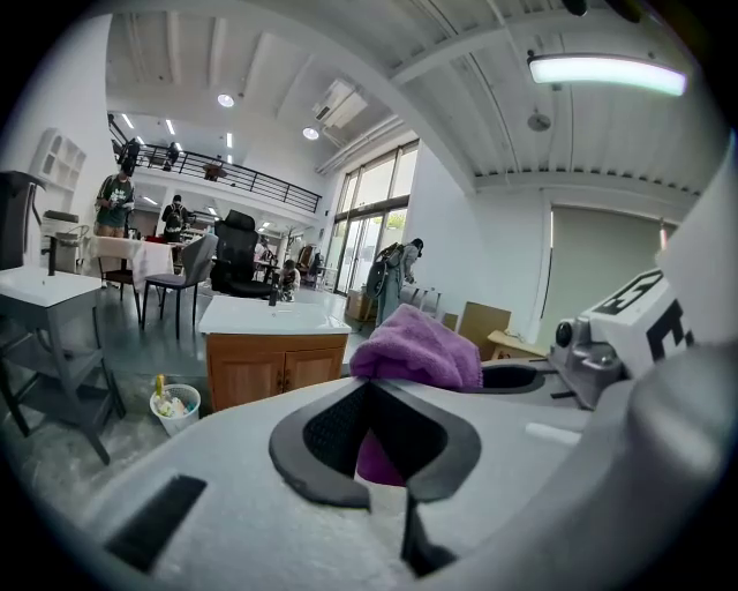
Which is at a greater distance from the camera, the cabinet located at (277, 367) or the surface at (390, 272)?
surface at (390, 272)
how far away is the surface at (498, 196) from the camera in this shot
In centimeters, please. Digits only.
203
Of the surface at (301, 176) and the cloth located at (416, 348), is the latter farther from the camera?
no
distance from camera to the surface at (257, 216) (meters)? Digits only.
5.08
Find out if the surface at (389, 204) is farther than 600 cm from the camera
no
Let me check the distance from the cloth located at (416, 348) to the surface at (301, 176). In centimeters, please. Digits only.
708
